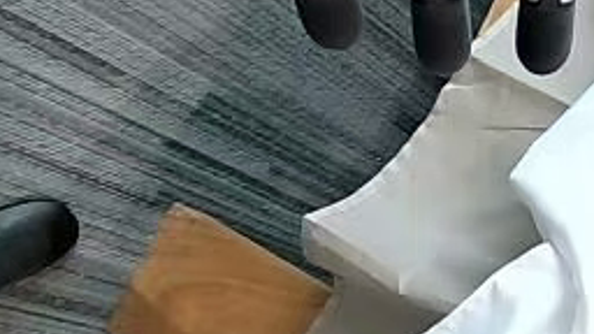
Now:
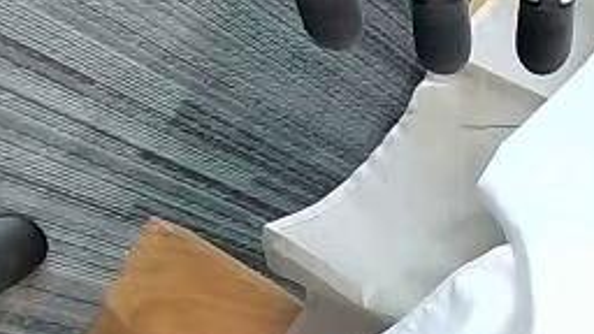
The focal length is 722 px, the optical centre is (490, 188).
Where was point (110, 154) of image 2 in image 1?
[137, 142]
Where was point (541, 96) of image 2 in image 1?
[563, 100]
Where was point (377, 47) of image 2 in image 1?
[388, 43]
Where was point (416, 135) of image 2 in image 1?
[443, 134]
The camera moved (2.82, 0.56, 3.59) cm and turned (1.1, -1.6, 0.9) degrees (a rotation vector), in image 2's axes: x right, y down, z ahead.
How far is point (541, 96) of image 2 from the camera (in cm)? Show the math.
Match in image 1: (563, 100)
Lens distortion: small
Without the rotation = (563, 100) rotated by (-1.1, 1.6, -0.9) degrees = (582, 112)
Parallax in x = 582 − 541 = 41 px
Pixels from centre = 582 − 490 = 92 px
Depth = (focal length × move right − pixels from centre × move ahead) / parallax = (722 × 2.82 − 92 × 3.59) / 41 = (2036.04 − 330.28) / 41 = 1705.76 / 41 = 41.6 cm
